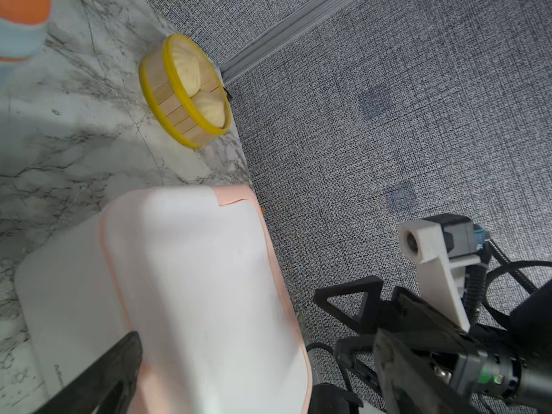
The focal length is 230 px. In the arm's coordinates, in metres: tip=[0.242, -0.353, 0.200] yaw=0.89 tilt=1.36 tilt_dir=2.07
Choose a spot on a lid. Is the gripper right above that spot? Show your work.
Lid: pixel (208, 287)
Spot straight below the gripper: (167, 352)
Error right in the picture: about 0.015 m
Error up in the picture: about 0.033 m
Picture right, in the arm's axes = (cos(yaw), sin(yaw)) = (cos(0.89), sin(0.89)) = (0.629, 0.777)
Picture up, in the arm's axes = (-sin(yaw), cos(yaw)) = (-0.777, 0.629)
Move = error right * picture right + error up * picture up = 0.015 * (0.629, 0.777) + 0.033 * (-0.777, 0.629) = (-0.016, 0.032) m
New position = tip + move = (0.242, -0.353) + (-0.016, 0.032) = (0.226, -0.321) m
Distance to move = sqrt((-0.016)^2 + 0.032^2) = 0.036 m
Lined up (within 0.02 m)? 0.036 >= 0.02, so no
